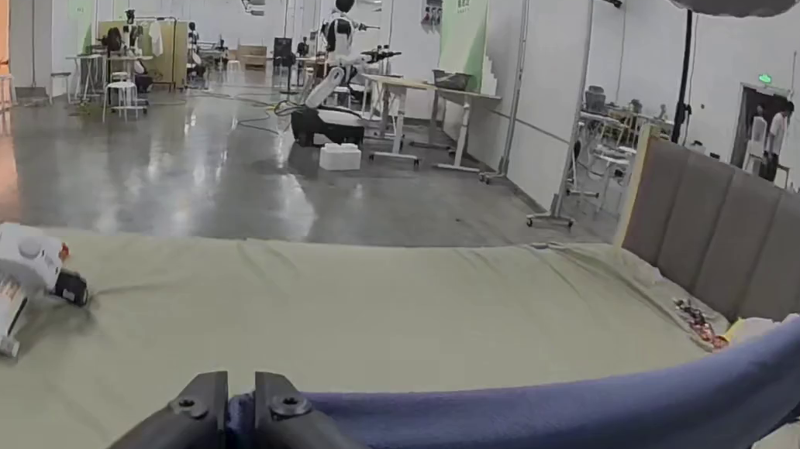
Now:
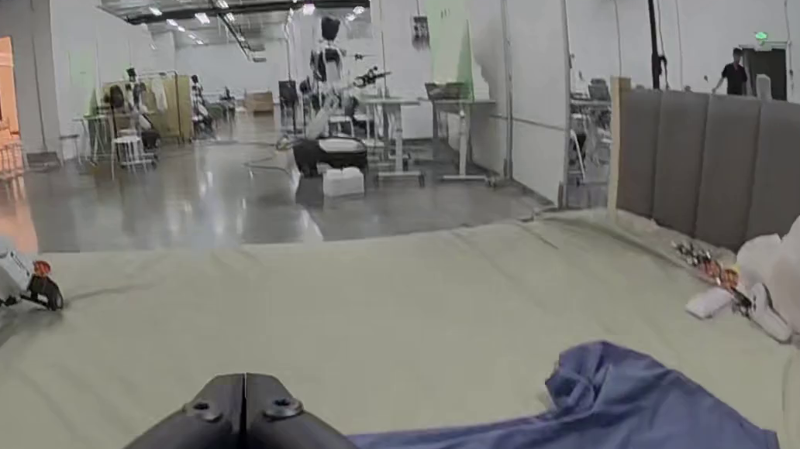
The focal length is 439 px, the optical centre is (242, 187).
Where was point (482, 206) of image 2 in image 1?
[473, 199]
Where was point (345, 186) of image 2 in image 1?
[342, 161]
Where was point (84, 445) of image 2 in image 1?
out of view
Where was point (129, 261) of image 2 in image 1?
[150, 248]
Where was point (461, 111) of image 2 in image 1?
[465, 103]
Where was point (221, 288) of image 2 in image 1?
[254, 294]
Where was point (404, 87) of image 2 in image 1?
[410, 68]
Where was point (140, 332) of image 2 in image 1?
[179, 344]
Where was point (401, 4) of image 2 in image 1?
out of view
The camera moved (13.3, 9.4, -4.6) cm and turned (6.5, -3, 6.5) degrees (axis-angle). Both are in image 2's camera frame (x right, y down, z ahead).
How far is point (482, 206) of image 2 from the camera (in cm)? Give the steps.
In image 1: (473, 199)
Lens distortion: too large to triangulate
Depth by eye ≈ 284.5 cm
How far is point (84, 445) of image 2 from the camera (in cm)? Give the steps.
In image 1: out of view, so can't triangulate
Depth by eye ≈ 41.7 cm
